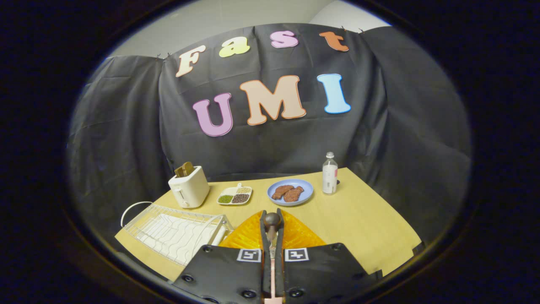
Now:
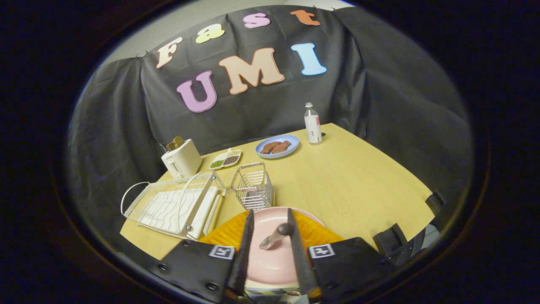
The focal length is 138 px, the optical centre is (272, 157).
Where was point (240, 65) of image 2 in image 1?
[262, 93]
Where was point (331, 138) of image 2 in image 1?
[344, 187]
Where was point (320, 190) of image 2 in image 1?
hidden
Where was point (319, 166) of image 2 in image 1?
[330, 220]
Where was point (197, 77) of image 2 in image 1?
[215, 98]
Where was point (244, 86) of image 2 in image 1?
[263, 117]
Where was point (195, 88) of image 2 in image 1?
[212, 109]
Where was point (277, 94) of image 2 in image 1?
[296, 130]
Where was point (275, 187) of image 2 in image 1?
hidden
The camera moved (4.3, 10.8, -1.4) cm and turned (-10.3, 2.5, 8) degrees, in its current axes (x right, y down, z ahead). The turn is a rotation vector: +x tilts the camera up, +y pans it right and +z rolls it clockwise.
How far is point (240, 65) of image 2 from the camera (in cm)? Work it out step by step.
In image 1: (262, 93)
Lens distortion: too large to triangulate
Depth by eye ≈ 65.7 cm
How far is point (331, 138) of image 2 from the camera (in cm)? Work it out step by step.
In image 1: (344, 187)
Lens distortion: too large to triangulate
Depth by eye ≈ 59.4 cm
